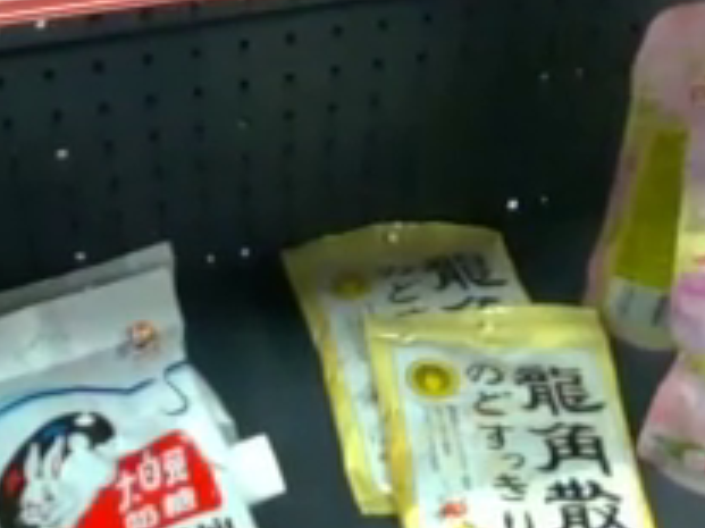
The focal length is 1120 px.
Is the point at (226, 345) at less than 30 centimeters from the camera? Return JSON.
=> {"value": false}
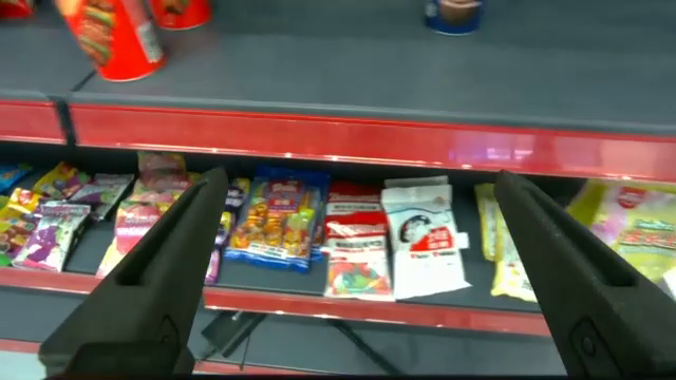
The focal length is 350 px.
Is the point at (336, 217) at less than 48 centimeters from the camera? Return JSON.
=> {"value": false}
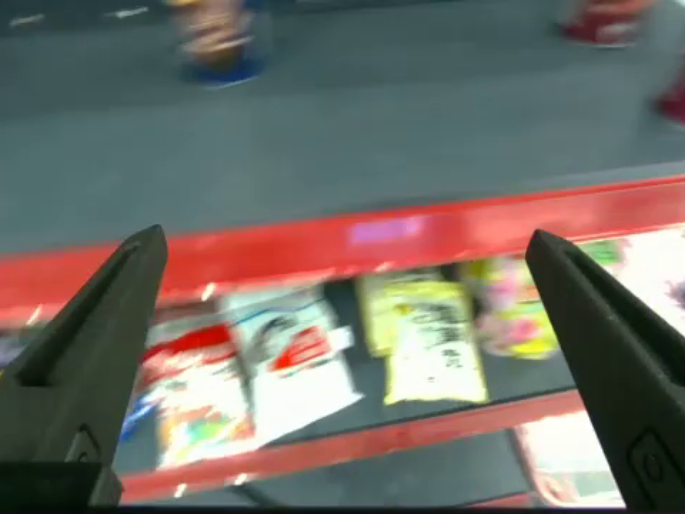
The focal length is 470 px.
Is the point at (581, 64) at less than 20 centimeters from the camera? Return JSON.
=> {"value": false}
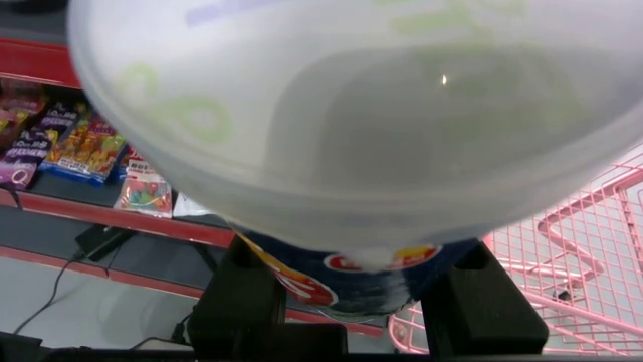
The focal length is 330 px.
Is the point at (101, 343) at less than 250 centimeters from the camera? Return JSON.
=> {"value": true}
